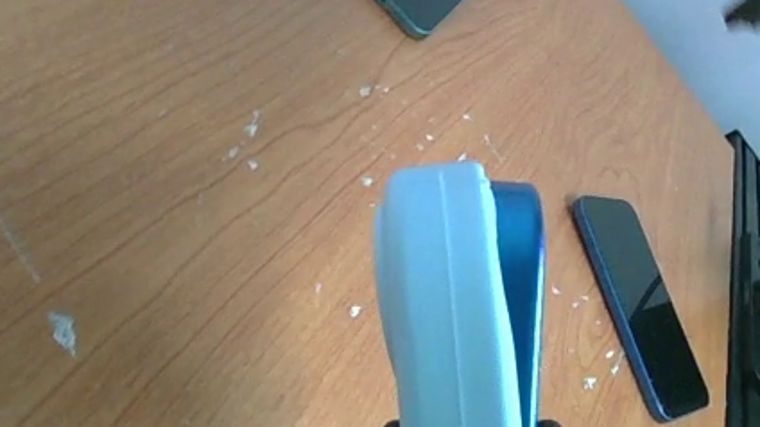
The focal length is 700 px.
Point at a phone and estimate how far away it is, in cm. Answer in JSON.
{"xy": [628, 273], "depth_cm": 44.8}
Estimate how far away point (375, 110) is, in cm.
35.3
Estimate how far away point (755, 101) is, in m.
0.82
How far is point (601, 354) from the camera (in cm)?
39.8
